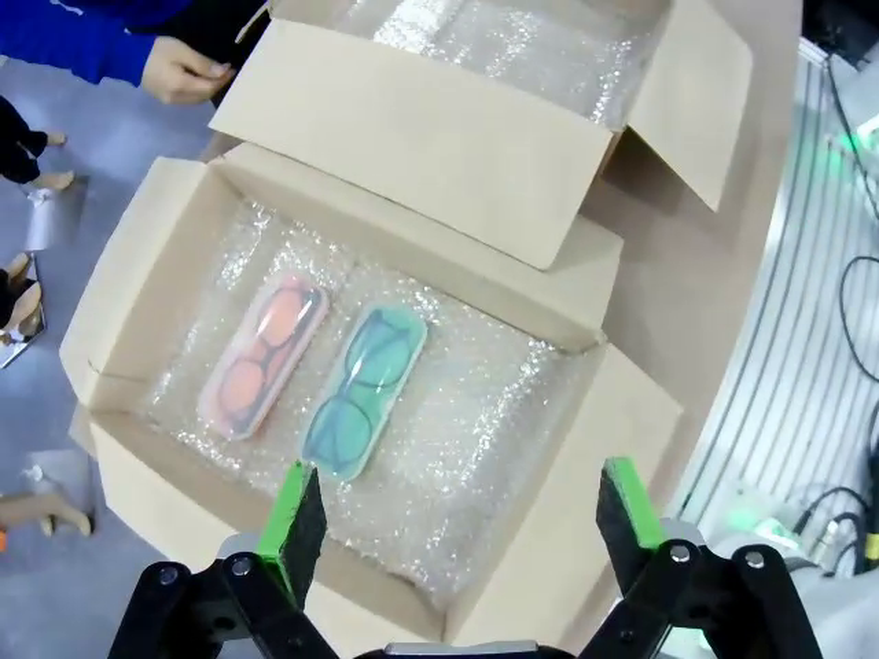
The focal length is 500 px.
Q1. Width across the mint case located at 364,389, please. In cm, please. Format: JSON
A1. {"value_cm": 5.6}

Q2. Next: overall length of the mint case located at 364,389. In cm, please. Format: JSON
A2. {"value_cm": 15.7}

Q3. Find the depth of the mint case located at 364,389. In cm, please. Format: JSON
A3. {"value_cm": 40.7}

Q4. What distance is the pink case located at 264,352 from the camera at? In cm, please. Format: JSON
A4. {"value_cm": 45.1}

